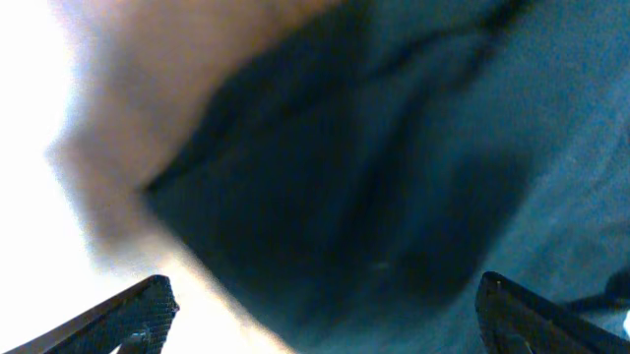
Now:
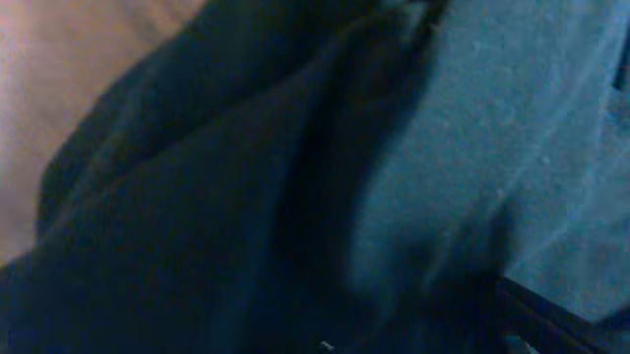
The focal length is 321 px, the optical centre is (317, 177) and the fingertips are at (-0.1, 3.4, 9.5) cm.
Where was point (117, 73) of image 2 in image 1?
[253, 49]
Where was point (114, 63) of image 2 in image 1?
[251, 41]
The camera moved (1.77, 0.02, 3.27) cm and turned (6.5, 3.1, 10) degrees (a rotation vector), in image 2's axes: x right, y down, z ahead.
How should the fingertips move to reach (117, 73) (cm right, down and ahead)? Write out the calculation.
Match in image 1: (253, 49)
Lens distortion: small
With the camera's turn undone = (253, 49) rotated by (-6.5, -3.1, -10) degrees = (220, 102)
Parallax in x = 220 - 117 = 103 px
Pixels from centre = 220 - 317 = -97 px
Depth = (focal length × move right - pixels from centre × move ahead) / parallax = (321 × 1.77 - (-97) × 3.27) / 103 = (568.17 - (-317.19)) / 103 = 885.36 / 103 = 8.6 cm
Right of the camera = (x - centre x) × depth / focal length = (117 - 317) × 8.6 / 321 = -5.4 cm
Down from the camera = (y - centre y) × depth / focal length = (73 - 177) × 8.6 / 321 = -2.8 cm
From the fingertips = (right, down, depth) - fingertips = (-5.4, -2.8, 8.6) - (-0.1, 3.4, 9.5) = (-5.3, -6.2, -0.9) cm
Is that point where the fingertips would close? no
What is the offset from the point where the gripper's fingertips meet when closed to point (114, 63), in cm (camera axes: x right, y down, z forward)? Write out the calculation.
Match in image 1: (251, 41)
Lens distortion: small
With the camera's turn undone = (251, 41) rotated by (-6.5, -3.1, -10) degrees = (217, 95)
Parallax in x = 217 - 114 = 103 px
Pixels from centre = 217 - 317 = -100 px
Depth = (focal length × move right - pixels from centre × move ahead) / parallax = (321 × 1.77 - (-100) × 3.27) / 103 = (568.17 - (-327)) / 103 = 895.17 / 103 = 8.7 cm
Right of the camera = (x - centre x) × depth / focal length = (114 - 317) × 8.7 / 321 = -5.5 cm
Down from the camera = (y - centre y) × depth / focal length = (63 - 177) × 8.7 / 321 = -3.1 cm
From the fingertips = (right, down, depth) - fingertips = (-5.5, -3.1, 8.7) - (-0.1, 3.4, 9.5) = (-5.4, -6.5, -0.8) cm
Is that point where the fingertips would close? no
